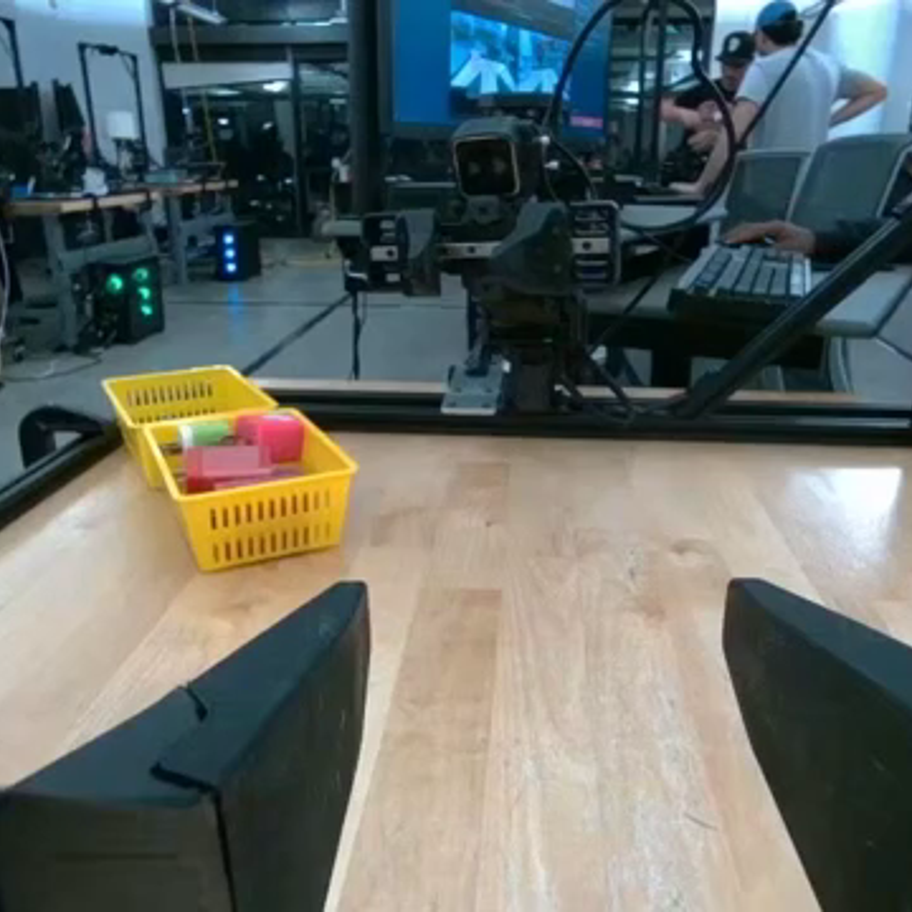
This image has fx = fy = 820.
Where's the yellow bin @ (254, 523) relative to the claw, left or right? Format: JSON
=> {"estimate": "left"}
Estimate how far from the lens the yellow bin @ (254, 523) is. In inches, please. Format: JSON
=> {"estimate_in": 19.5}
